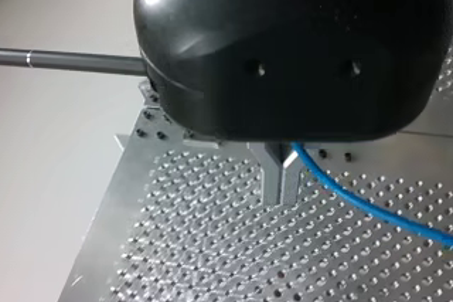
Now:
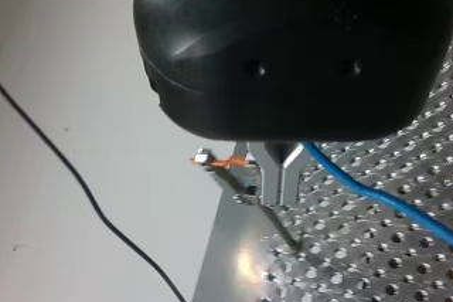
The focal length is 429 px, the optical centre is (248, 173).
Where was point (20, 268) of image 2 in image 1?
out of view
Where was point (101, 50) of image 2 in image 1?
[11, 135]
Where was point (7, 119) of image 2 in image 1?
out of view
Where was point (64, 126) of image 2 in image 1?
out of view
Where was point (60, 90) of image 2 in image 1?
out of view
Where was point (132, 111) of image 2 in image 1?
[34, 199]
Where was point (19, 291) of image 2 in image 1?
out of view
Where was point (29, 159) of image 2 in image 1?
out of view
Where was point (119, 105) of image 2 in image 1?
[22, 192]
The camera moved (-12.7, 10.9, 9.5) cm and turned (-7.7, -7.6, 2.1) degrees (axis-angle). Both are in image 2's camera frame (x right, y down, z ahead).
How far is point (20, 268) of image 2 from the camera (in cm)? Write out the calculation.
Match in image 1: out of view, so can't triangulate
Depth by eye ~ 125.1 cm
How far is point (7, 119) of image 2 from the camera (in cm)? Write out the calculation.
Match in image 1: out of view, so can't triangulate
Depth by eye ~ 151.9 cm
